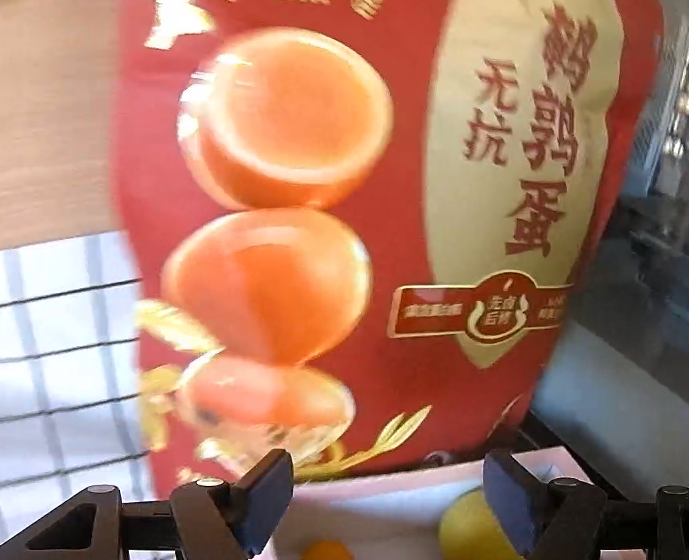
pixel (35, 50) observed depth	19.6cm
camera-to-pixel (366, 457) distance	25.6cm
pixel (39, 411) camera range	25.9cm
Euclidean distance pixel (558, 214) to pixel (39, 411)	32.0cm
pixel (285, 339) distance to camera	22.0cm
